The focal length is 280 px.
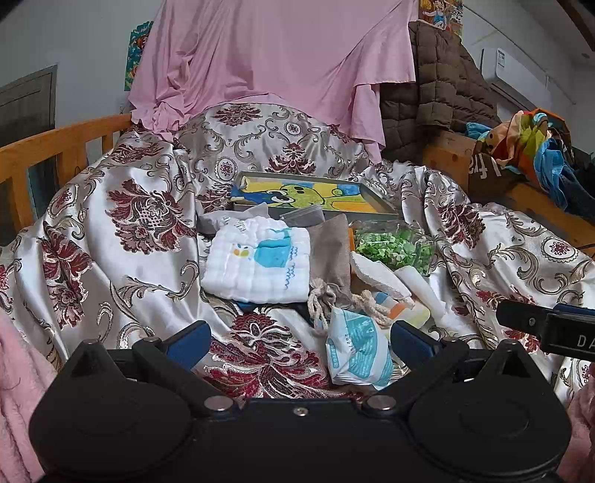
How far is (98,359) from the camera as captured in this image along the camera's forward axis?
70mm

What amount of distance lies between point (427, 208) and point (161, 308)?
2.023ft

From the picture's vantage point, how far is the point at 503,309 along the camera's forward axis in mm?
158

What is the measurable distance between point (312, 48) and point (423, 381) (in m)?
1.427

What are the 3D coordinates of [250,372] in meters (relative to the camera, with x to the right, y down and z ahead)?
(-0.045, 0.102, 0.228)

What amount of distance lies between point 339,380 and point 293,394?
42mm

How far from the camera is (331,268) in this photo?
0.337 m

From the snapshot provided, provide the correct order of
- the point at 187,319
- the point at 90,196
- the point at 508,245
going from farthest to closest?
the point at 508,245, the point at 90,196, the point at 187,319

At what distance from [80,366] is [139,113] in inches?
42.47

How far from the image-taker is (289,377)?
232mm

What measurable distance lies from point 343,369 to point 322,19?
1.469 m

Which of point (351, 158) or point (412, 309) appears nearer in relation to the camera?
point (412, 309)

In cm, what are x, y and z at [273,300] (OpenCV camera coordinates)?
(-3.1, 4.9, 30.6)

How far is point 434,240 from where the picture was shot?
53.0 cm

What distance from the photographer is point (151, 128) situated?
77.5 cm

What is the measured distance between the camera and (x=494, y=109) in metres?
0.904

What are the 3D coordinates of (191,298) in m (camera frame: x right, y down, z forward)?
(-0.121, 0.047, 0.290)

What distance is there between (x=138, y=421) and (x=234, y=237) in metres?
0.299

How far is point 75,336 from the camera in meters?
0.208

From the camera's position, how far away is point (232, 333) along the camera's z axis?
0.887ft

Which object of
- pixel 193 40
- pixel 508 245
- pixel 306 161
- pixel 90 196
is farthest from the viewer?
pixel 193 40

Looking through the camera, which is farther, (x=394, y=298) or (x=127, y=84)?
(x=127, y=84)

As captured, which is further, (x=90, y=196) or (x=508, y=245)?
(x=508, y=245)
